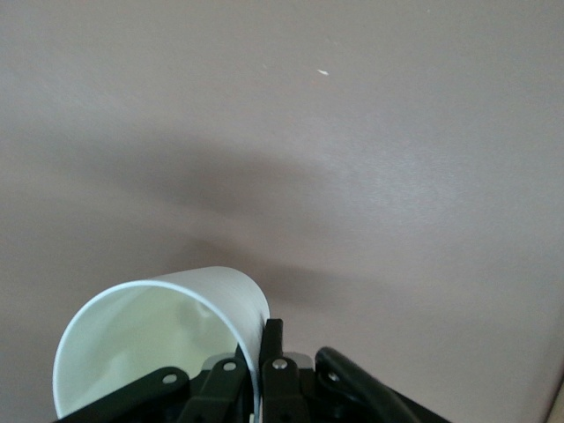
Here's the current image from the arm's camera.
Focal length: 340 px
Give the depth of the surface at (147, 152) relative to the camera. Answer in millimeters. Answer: 234 millimeters
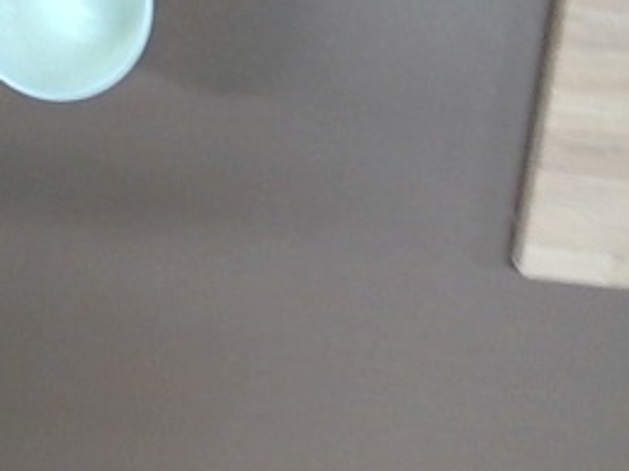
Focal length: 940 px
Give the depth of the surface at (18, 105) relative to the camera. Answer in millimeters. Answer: 439 millimeters
